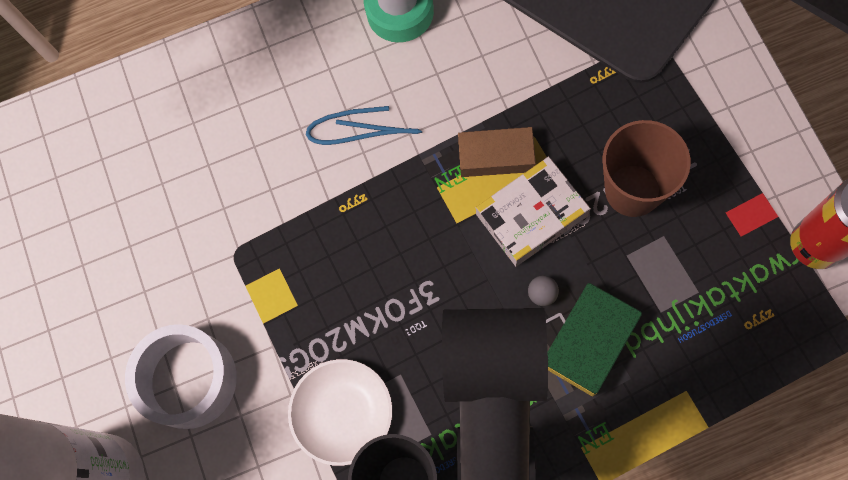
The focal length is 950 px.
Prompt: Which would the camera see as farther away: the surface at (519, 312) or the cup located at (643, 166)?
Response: the cup located at (643, 166)

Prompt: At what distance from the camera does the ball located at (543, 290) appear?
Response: 91.1 centimetres

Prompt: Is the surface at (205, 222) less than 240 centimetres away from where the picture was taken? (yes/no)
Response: yes

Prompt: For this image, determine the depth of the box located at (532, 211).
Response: 93.6 centimetres

